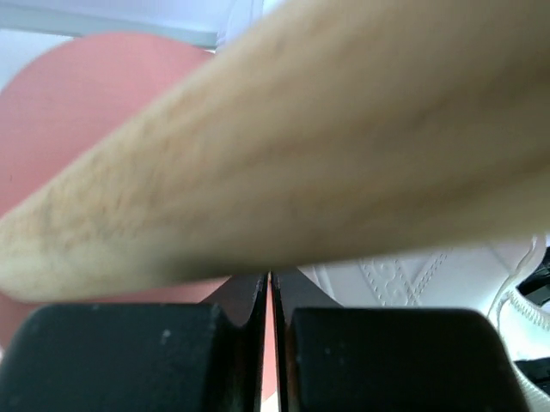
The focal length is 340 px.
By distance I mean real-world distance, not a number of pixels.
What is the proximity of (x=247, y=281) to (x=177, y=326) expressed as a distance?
2.49 inches

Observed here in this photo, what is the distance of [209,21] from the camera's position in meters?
0.517

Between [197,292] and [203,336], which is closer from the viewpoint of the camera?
[203,336]

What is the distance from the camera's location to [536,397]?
28.7cm

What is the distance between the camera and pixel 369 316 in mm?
34

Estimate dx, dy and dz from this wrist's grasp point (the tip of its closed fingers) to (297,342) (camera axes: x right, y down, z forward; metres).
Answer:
(0.006, -0.004, -0.114)

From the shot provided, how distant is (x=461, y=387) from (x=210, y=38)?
0.582 meters

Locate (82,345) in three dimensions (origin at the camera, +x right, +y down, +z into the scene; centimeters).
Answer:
(-1.8, 1.3, 3.2)

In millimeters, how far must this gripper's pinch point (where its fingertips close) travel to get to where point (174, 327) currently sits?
117

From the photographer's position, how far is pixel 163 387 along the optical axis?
1.17 inches

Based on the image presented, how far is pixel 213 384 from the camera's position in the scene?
1.34 inches

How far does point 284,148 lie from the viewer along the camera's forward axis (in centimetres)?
6.1

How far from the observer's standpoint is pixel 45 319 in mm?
34

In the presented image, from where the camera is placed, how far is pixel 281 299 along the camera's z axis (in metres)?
0.082

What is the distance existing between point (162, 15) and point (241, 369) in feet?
1.712

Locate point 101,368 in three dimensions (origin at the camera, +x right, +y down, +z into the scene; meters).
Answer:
(-0.016, 0.015, 0.031)

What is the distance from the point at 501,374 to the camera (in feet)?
0.100

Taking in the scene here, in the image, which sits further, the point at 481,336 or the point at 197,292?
the point at 197,292

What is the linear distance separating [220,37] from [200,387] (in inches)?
23.30

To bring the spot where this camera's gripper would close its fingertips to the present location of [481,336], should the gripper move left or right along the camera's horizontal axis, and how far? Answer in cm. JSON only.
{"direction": "right", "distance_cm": 2.4}

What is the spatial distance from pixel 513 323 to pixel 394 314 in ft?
1.107

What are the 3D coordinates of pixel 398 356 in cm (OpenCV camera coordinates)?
(1.1, 1.4, 3.1)
